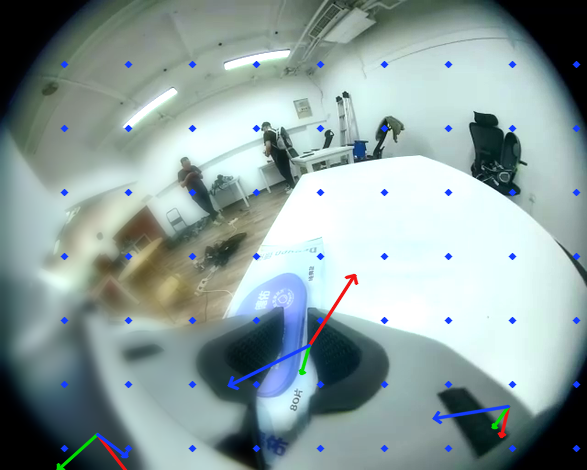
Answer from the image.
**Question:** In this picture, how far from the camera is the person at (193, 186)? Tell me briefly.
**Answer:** 2.33 meters from the camera.

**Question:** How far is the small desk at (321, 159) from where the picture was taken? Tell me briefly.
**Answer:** Close to 1.33 meters.

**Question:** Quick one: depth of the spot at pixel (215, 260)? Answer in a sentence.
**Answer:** The spot at pixel (215, 260) sits about 1.73 meters away.

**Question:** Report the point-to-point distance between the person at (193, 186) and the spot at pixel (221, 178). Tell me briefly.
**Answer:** About 0.69 meters apart.

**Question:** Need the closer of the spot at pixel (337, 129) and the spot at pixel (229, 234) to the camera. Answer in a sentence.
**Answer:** The spot at pixel (229, 234) is closer to the camera.

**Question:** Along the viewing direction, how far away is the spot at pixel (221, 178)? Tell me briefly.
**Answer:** About 2.82 meters from the camera.

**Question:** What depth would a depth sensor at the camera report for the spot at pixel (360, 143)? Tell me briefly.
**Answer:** About 1.81 meters from the camera.

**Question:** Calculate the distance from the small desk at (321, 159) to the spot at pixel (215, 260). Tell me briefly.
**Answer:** 1.82 meters or so.

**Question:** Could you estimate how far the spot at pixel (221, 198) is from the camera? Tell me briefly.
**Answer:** 3.55 meters or so.

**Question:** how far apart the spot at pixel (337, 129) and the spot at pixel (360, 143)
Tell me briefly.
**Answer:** Roughly 2.02 meters in a straight line.

